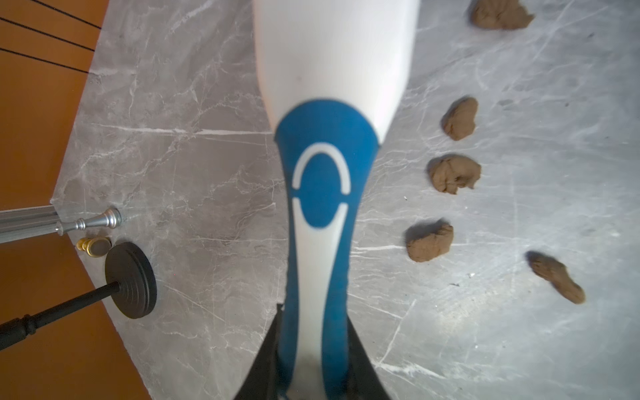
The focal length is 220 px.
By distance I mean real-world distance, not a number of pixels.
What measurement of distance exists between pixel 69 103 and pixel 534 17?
0.589m

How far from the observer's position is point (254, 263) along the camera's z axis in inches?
9.95

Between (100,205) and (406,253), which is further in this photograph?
(100,205)

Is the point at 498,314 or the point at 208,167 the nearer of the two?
the point at 498,314

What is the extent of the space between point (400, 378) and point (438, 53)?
0.814 feet

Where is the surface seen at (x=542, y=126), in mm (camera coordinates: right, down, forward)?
(143, -41, 139)

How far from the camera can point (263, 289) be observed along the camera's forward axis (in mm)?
252

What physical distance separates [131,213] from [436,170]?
1.356 ft

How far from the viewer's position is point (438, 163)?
162 mm

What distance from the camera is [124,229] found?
35.9cm

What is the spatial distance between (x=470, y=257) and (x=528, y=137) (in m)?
0.083

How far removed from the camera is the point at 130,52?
0.973ft

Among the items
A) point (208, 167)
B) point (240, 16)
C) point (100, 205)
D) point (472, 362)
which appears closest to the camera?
point (472, 362)

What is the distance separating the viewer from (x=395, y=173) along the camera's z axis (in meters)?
0.178

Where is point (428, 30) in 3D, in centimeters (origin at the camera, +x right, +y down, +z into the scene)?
(8.1, -10.9, 15.7)

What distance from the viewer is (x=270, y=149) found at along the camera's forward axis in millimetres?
224

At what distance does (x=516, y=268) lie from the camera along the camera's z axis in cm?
15.4

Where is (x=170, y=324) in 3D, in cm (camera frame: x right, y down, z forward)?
(-21.5, 18.1, 33.9)

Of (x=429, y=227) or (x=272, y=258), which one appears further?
(x=272, y=258)

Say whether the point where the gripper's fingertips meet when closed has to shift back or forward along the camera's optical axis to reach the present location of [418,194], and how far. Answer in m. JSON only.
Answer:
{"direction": "forward", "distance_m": 0.078}

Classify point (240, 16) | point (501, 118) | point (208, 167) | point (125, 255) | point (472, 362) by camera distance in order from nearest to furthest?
point (501, 118) < point (472, 362) < point (240, 16) < point (208, 167) < point (125, 255)

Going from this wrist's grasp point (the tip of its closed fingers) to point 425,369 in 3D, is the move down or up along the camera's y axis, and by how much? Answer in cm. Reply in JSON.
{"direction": "down", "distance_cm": 8.6}

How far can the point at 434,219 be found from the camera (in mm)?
171

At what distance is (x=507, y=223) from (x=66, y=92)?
0.594 m

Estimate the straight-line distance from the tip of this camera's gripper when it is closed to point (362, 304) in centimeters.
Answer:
12.5

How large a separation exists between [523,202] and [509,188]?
1.2cm

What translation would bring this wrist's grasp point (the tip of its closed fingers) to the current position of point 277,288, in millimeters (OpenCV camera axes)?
(-39, 43, 148)
